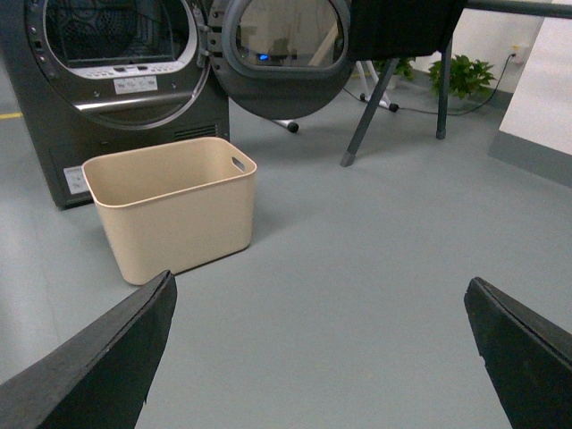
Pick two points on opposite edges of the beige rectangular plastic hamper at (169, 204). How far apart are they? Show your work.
Actual size: about 34.9 cm
Edges: (102, 225), (254, 178)
Apparent size = sqrt((254 - 102)^2 + (225 - 178)^2) = 159 px
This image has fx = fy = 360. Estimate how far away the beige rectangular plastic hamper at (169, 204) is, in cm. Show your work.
Depth = focal length * actual size / apparent size = 360 * 34.9 / 159 = 79.0 cm
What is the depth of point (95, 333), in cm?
7.3
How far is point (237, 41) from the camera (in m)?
1.07
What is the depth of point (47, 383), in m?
0.06
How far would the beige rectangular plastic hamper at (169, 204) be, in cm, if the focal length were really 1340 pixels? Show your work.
Depth = focal length * actual size / apparent size = 1340 * 34.9 / 159 = 294.1 cm
